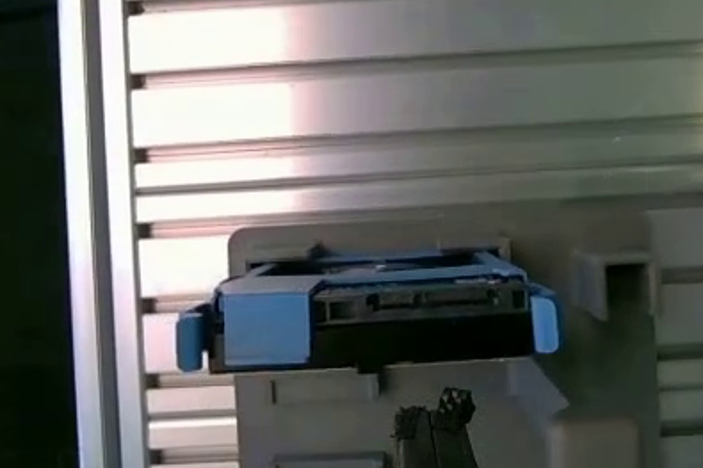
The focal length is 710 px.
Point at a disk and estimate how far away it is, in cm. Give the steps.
Position in the image: (360, 321)
Edges: (191, 308), (558, 311)
Apparent span = sqrt((558 - 191)^2 + (311 - 308)^2) = 367 px
True span: about 11.1 cm
Distance = focal length * true span / apparent span = 710 * 11.1 / 367 = 21.5 cm
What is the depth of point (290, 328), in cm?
21.2
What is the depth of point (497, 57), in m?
0.371
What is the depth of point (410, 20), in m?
0.373
